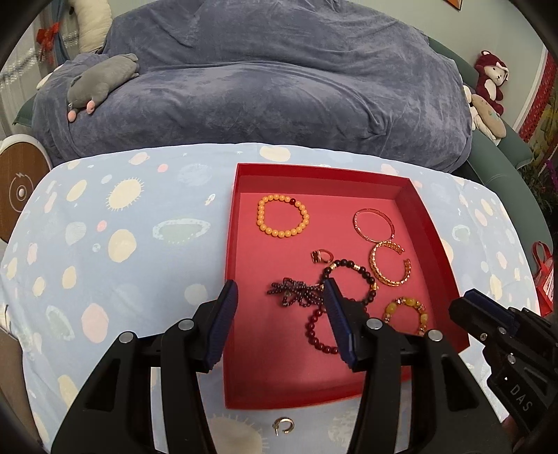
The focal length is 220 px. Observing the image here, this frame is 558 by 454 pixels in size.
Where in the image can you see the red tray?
[232,244]

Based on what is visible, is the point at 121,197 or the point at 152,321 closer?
the point at 152,321

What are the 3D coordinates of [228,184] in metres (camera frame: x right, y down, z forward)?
(-0.069, -0.057, 0.284)

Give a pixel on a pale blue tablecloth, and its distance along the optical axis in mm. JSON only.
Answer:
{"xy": [105, 227], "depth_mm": 223}

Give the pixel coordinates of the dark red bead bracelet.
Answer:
(316, 332)

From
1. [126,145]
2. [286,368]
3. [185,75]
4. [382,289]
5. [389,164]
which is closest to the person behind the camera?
[286,368]

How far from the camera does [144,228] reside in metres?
0.231

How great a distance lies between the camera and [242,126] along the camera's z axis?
0.672 m

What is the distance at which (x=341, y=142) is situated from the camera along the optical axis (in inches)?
29.98

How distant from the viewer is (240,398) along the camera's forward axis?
14.1cm

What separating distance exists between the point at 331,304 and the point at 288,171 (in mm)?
183

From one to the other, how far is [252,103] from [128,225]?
0.581 meters

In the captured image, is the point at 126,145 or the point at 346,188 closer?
the point at 346,188

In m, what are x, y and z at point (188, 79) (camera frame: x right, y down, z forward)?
(-0.370, -0.596, 0.662)

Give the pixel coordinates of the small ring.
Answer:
(323, 256)

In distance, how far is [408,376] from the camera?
0.157m

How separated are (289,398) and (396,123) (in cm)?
90.4

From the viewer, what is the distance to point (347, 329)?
76 millimetres

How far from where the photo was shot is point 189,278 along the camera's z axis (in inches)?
8.08

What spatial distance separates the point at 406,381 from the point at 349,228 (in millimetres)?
199

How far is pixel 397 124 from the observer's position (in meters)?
0.691
